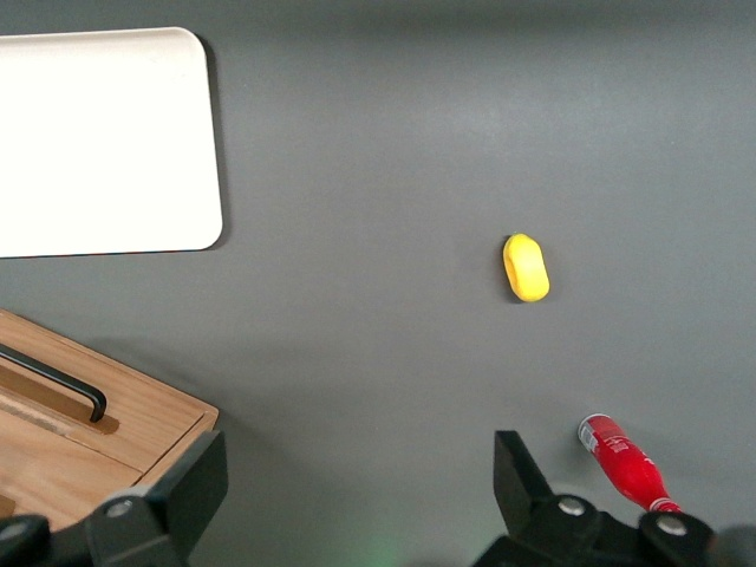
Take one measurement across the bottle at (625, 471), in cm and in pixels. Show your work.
Real span ~ 4.9 cm
Edges: (613, 483), (644, 454)
Span in the image = sqrt((644 - 613)**2 + (483 - 454)**2) = 42 px
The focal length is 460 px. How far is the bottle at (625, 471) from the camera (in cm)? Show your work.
Depth = focal length * real span / span in the image = 460 * 4.9 / 42 = 53.7 cm
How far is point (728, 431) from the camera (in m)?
0.624
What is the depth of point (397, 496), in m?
0.646
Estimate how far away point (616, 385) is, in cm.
61.3
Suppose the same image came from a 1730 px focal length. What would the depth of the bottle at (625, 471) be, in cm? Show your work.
Depth = focal length * real span / span in the image = 1730 * 4.9 / 42 = 201.8 cm
